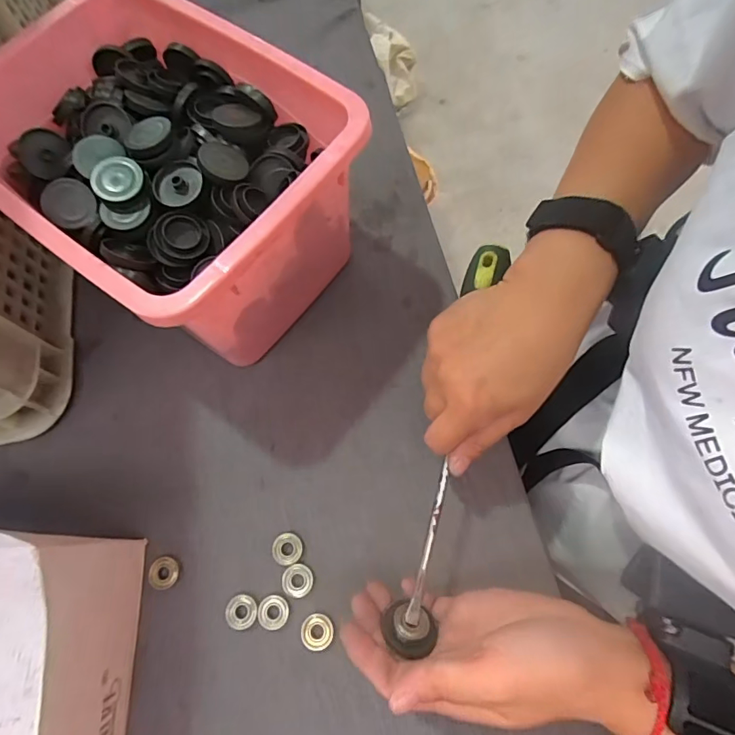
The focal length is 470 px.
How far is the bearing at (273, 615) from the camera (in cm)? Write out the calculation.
Edges: (273, 594), (273, 631)
True span ~ 2.5 cm
Span in pixels = 631 - 594 = 37 px
Distance = focal length * true span / span in pixels = 470 * 2.5 / 37 = 31.8 cm
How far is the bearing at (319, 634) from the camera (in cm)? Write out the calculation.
Edges: (317, 612), (317, 652)
True span ~ 2.6 cm
Span in pixels = 652 - 612 = 40 px
Distance = focal length * true span / span in pixels = 470 * 2.6 / 40 = 30.6 cm
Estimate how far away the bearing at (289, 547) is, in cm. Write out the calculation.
Edges: (287, 531), (287, 566)
True span ~ 2.4 cm
Span in pixels = 566 - 531 = 35 px
Distance = focal length * true span / span in pixels = 470 * 2.4 / 35 = 32.2 cm
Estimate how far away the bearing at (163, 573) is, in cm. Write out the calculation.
Edges: (164, 555), (164, 590)
True span ~ 2.5 cm
Span in pixels = 590 - 555 = 35 px
Distance = focal length * true span / span in pixels = 470 * 2.5 / 35 = 33.6 cm
